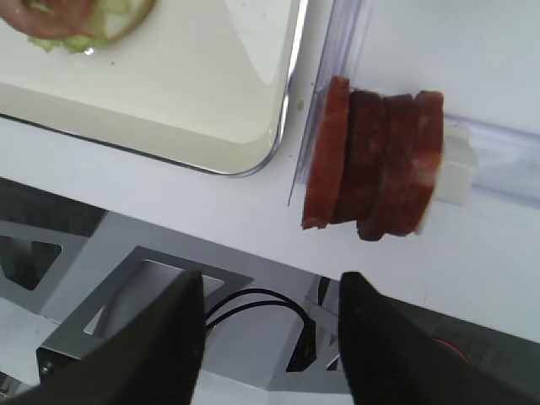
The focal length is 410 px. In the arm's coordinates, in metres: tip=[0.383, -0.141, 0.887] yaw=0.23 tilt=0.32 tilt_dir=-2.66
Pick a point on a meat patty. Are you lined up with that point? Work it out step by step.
Meat patty: at (329, 155)
Where the gripper would land: (311, 215)
Offset right in the image ~ 0.005 m
Offset up in the image ~ 0.027 m
Image right, in the arm's axes = (cos(yaw), sin(yaw)) = (cos(0.23), sin(0.23)) = (0.974, 0.228)
Image up, in the arm's axes = (-sin(yaw), cos(yaw)) = (-0.228, 0.974)
Move = offset right * image right + offset up * image up = 0.005 * (0.974, 0.228) + 0.027 * (-0.228, 0.974) = (-0.001, 0.027) m
Target = tip + move = (0.383, -0.141) + (-0.001, 0.027) = (0.382, -0.114) m
Length of the move = sqrt((-0.001)**2 + 0.027**2) = 0.027 m
Lined up (within 0.02 m)? 0.027 >= 0.02, so no
